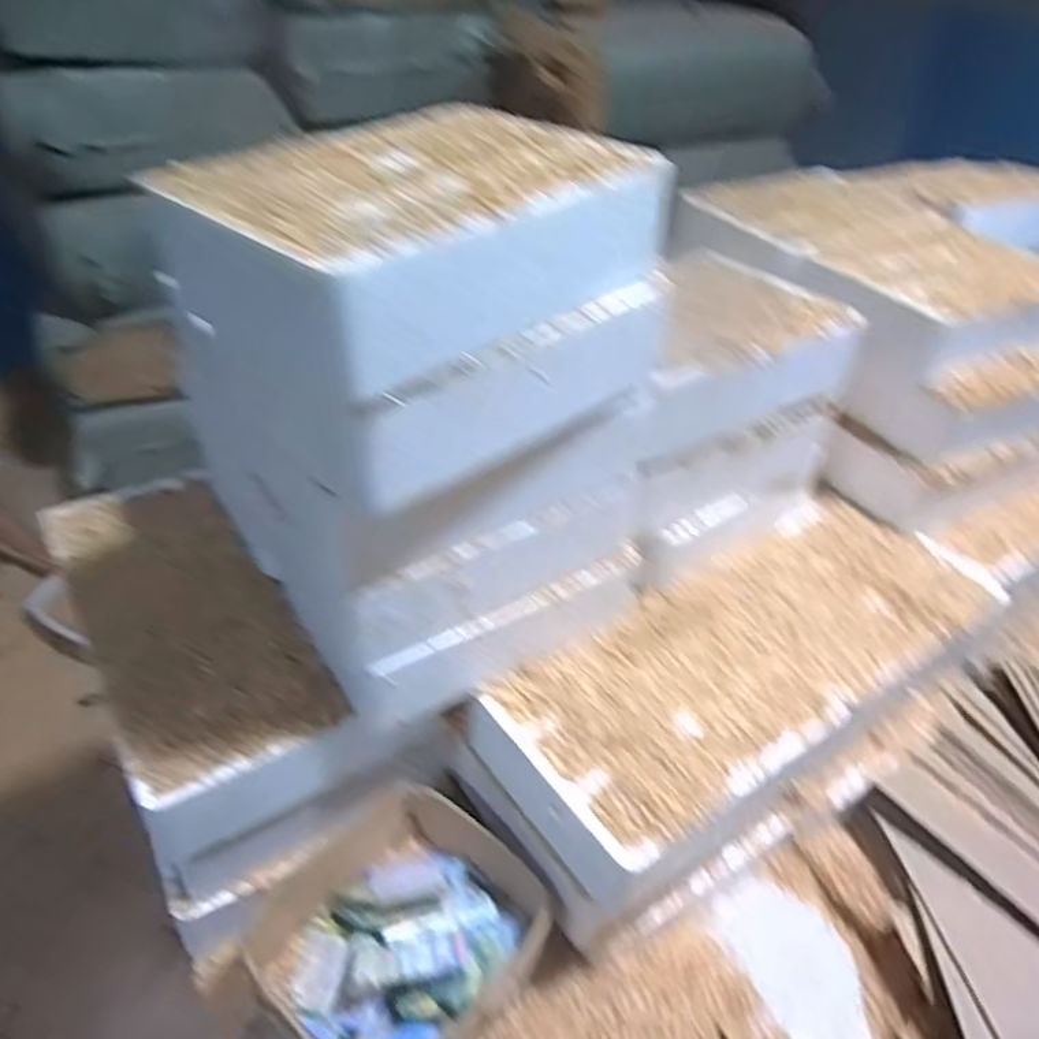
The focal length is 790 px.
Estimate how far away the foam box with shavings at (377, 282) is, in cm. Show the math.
Opposite edges: (169, 299), (664, 302)
Physical size ≈ 29.7 cm
Size in pixels = √((664 − 169)² + (302 − 299)²) = 495 px
Depth = focal length × physical size ÷ size in pixels = 790 × 29.7 ÷ 495 = 47.4 cm
